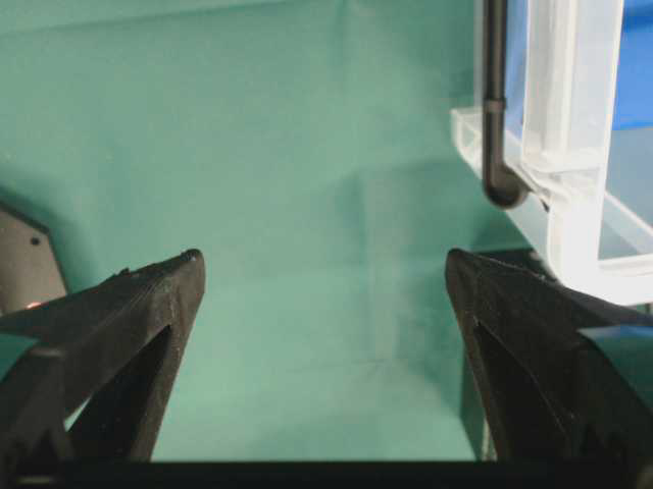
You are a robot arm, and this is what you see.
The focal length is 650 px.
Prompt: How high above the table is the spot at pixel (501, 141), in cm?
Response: It's 9.2 cm up.

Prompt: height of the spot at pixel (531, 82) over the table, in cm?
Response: It's 14.4 cm up.

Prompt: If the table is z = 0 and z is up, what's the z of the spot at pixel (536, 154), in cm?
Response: It's 14.9 cm up.

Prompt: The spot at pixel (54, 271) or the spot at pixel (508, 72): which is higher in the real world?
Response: It's the spot at pixel (508, 72).

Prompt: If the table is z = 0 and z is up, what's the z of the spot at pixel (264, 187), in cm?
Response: It's 0.0 cm up.

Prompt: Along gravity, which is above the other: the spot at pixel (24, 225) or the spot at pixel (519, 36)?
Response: It's the spot at pixel (519, 36).

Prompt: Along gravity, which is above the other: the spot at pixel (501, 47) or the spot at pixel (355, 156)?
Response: The spot at pixel (501, 47) is higher.

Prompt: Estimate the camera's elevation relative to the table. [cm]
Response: It's 35.8 cm up.

